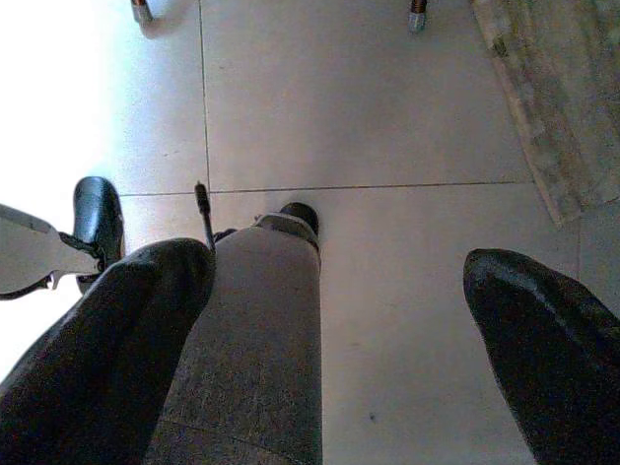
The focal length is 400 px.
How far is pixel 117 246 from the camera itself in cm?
59.1

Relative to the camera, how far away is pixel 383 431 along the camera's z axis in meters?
0.628

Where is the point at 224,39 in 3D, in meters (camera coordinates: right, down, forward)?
(-0.122, -0.275, 0.564)

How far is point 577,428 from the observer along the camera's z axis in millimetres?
65

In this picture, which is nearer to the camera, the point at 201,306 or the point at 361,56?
the point at 201,306

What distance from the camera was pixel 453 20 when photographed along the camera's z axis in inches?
22.03

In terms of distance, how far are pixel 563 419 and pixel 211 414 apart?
0.069 meters

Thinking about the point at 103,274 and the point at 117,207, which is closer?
the point at 103,274

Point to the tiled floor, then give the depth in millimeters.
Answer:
(391,113), 571 millimeters

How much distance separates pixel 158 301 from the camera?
7.5cm

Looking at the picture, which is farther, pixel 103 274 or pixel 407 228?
pixel 407 228

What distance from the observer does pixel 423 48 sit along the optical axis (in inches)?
22.14

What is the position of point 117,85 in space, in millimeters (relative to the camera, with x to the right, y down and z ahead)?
(-279, -214, 577)

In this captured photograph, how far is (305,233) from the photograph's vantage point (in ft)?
1.056

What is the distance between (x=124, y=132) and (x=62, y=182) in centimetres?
12.1

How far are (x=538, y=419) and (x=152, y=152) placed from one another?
599mm

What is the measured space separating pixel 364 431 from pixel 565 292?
63.6 cm

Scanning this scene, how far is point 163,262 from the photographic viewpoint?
82mm
